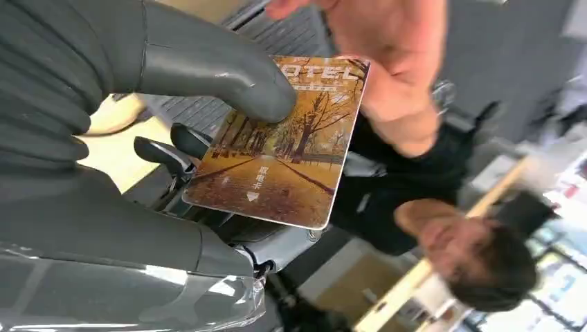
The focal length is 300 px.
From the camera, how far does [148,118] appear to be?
53.3cm

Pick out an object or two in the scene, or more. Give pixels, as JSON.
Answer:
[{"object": "card", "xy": [280, 155]}]
